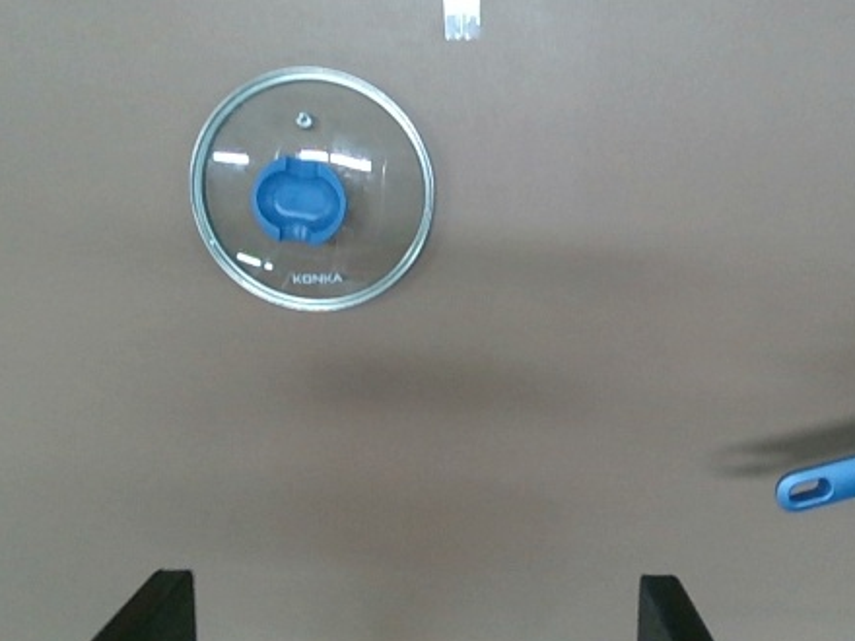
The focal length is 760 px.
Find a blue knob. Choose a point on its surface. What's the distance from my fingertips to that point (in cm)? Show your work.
Where the fingertips would meet: at (421, 588), depth ≈ 16.4 cm
Blue knob: at (296, 193), depth ≈ 48.9 cm
Forward = object depth − fingertip depth = 48.9 − 16.4 = 32.5 cm
Right of the fingertips ≈ -10.1 cm
Down from the fingertips ≈ -13.4 cm
Straight-line distance = √(forward² + right² + down²) = √(32.5² + (-10.1)² + (-13.4)²) = 36.6 cm
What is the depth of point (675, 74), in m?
0.524
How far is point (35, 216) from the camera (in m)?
0.540
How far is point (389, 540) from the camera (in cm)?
61.5
